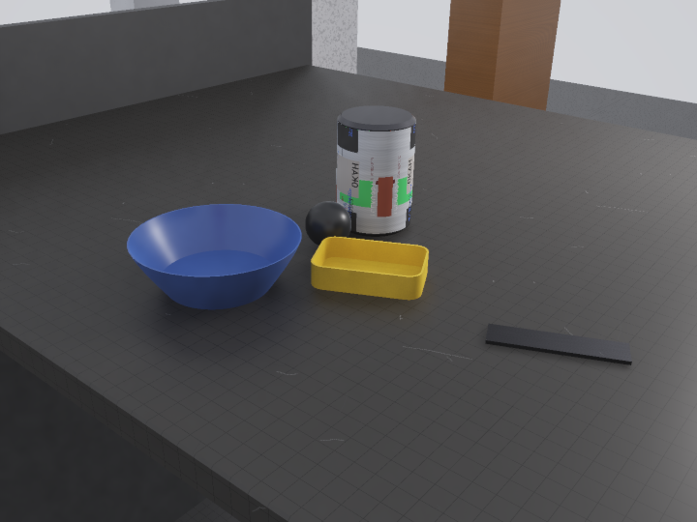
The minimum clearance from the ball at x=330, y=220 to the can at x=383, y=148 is 0.4 inches.
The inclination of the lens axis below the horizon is 27 degrees.
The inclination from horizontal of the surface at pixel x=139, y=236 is 64 degrees.
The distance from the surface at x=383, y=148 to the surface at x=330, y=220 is 3.2 inches.
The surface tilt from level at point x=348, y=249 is 90 degrees.
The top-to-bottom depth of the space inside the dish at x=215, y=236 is 1.4 inches.
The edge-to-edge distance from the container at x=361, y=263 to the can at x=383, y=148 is 1.9 inches.
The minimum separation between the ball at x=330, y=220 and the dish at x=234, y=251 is 1.2 inches.
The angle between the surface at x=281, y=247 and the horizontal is 58 degrees.
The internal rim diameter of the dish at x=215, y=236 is 5.4 inches.
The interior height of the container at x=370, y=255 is 0.8 inches.
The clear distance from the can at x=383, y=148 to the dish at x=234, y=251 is 3.1 inches.
